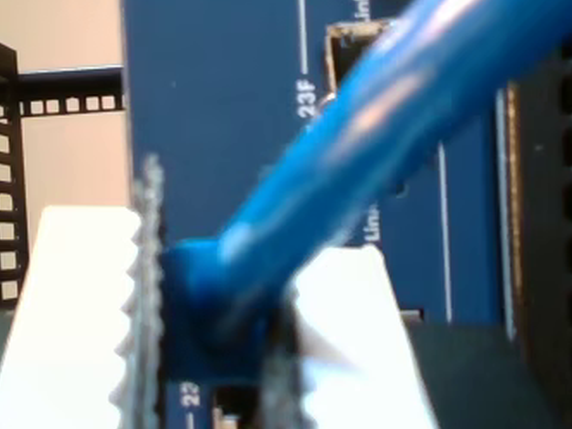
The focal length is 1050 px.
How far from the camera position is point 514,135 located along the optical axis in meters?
0.116

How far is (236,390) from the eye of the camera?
12.7cm

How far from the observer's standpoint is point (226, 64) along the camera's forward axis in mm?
127

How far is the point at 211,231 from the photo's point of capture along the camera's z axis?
127 millimetres

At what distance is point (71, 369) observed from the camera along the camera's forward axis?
0.085m

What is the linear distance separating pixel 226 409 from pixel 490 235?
0.038m

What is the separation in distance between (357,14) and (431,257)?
0.099ft

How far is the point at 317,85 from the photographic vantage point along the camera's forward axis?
0.416 ft

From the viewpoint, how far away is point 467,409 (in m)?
0.084

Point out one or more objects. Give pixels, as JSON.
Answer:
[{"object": "blue cable", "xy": [455, 59]}]

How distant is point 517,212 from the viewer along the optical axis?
4.54 inches

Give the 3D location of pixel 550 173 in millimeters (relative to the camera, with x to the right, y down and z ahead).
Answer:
(28, -4, 115)

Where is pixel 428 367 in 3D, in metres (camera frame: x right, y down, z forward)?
(0.012, 0.013, 0.090)

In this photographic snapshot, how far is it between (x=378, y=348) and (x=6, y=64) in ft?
1.561
